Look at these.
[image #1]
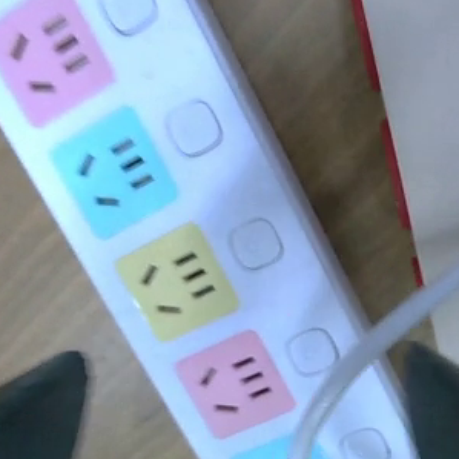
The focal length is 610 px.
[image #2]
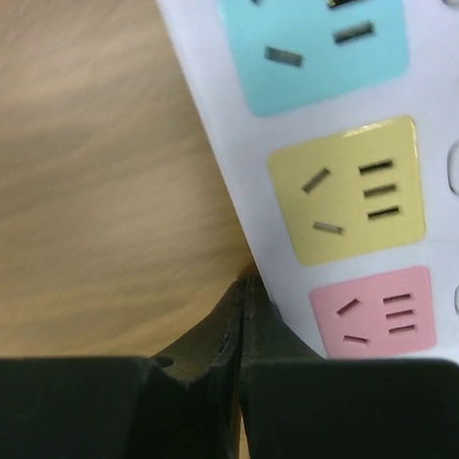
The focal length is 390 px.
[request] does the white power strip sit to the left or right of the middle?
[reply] right
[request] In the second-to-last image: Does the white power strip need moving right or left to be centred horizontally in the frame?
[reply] right
